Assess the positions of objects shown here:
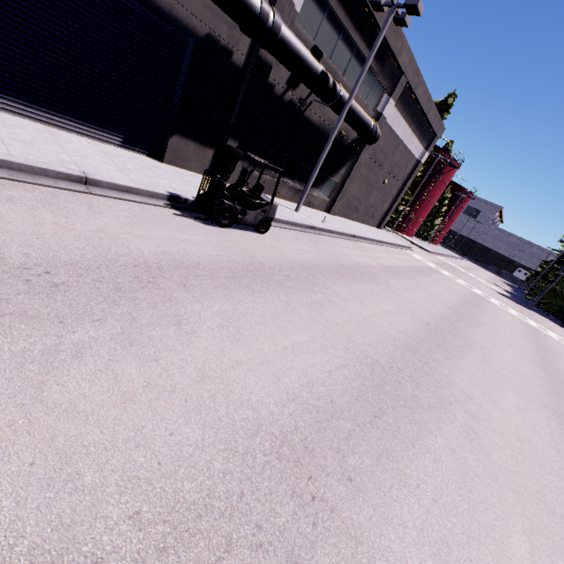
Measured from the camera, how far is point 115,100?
9.55 meters

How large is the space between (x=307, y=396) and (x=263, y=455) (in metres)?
1.18

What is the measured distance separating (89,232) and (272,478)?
5022mm

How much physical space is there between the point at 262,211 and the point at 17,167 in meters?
5.97

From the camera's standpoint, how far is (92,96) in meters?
9.09

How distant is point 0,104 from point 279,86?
10.2 m

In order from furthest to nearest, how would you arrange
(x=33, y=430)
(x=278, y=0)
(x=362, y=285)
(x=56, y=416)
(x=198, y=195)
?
(x=278, y=0) > (x=362, y=285) > (x=198, y=195) > (x=56, y=416) > (x=33, y=430)

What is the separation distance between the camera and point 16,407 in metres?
2.33

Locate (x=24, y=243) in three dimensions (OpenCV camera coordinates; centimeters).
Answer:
(-374, -56, 409)

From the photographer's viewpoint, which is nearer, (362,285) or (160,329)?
(160,329)

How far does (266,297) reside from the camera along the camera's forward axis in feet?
19.6

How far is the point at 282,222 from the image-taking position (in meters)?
12.5

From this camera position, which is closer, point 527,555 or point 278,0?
point 527,555

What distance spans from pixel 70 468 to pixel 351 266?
10710mm

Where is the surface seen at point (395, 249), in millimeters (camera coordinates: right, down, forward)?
(9412, -2673, 23438)

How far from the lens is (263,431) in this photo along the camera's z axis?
3166 mm

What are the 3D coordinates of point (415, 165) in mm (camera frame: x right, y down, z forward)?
(13256, -11594, 28000)

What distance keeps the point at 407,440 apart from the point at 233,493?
2790mm

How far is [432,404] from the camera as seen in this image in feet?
17.1

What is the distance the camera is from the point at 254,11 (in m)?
9.23

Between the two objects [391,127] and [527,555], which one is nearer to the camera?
[527,555]

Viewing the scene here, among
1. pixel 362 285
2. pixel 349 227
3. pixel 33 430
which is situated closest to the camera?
pixel 33 430

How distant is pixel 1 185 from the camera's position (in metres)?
5.17
